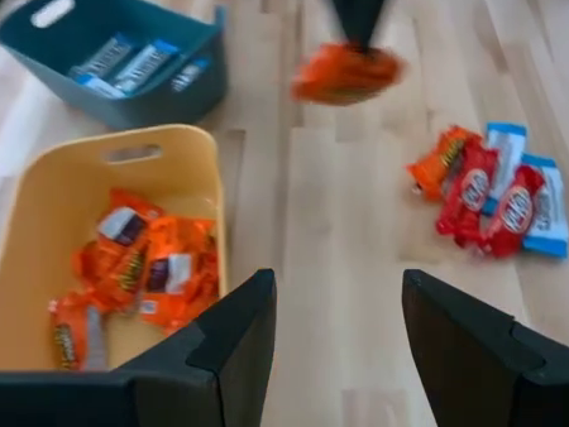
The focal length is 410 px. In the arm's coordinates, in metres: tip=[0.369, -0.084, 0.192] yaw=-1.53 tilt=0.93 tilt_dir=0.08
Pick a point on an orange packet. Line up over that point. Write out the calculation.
Orange packet: pixel (430, 171)
Going straight down, the gripper lands at: (336, 403)
Gap right in the image ≈ 0.085 m
Gap up in the image ≈ 0.169 m
Image right, in the arm's axes = (cos(yaw), sin(yaw)) = (cos(-1.53), sin(-1.53)) = (0.041, -0.999)
Image up, in the arm's axes = (-sin(yaw), cos(yaw)) = (0.999, 0.041)
Move = gap right * image right + gap up * image up = 0.085 * (0.041, -0.999) + 0.169 * (0.999, 0.041) = (0.172, -0.078) m
Target = tip + move = (0.369, -0.084) + (0.172, -0.078) = (0.541, -0.162) m
Distance to move = sqrt(0.172^2 + (-0.078)^2) = 0.189 m
Lined up already (within 0.02 m)? 0.189 >= 0.02, so no
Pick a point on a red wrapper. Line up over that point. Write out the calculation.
Red wrapper: pixel (511, 221)
Going straight down, the gripper lands at: (336, 403)
Gap right in the image ≈ 0.135 m
Gap up in the image ≈ 0.117 m
Image right, in the arm's axes = (cos(yaw), sin(yaw)) = (cos(-1.53), sin(-1.53)) = (0.041, -0.999)
Image up, in the arm's axes = (-sin(yaw), cos(yaw)) = (0.999, 0.041)
Move = gap right * image right + gap up * image up = 0.135 * (0.041, -0.999) + 0.117 * (0.999, 0.041) = (0.122, -0.130) m
Target = tip + move = (0.369, -0.084) + (0.122, -0.130) = (0.491, -0.214) m
Distance to move = sqrt(0.122^2 + (-0.130)^2) = 0.178 m
Lined up already (within 0.02 m)? 0.178 >= 0.02, so no
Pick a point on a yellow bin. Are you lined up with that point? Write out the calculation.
Yellow bin: pixel (157, 161)
Going straight down, the gripper lands at: (336, 403)
Gap right in the image ≈ -0.133 m
Gap up in the image ≈ 0.169 m
Image right, in the arm's axes = (cos(yaw), sin(yaw)) = (cos(-1.53), sin(-1.53)) = (0.041, -0.999)
Image up, in the arm's axes = (-sin(yaw), cos(yaw)) = (0.999, 0.041)
Move = gap right * image right + gap up * image up = -0.133 * (0.041, -0.999) + 0.169 * (0.999, 0.041) = (0.163, 0.140) m
Target = tip + move = (0.369, -0.084) + (0.163, 0.140) = (0.532, 0.056) m
Distance to move = sqrt(0.163^2 + 0.140^2) = 0.215 m
Lined up (within 0.02 m)? 0.215 >= 0.02, so no
